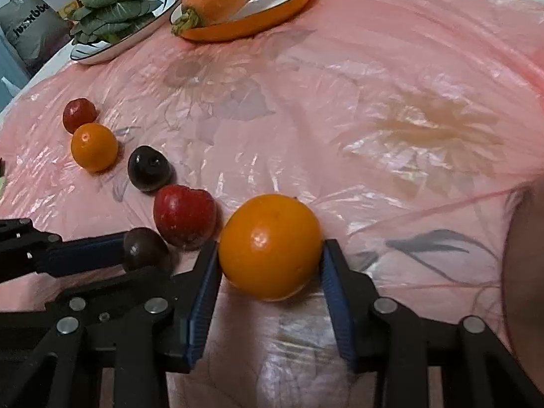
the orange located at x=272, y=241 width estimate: 3.6 centimeters
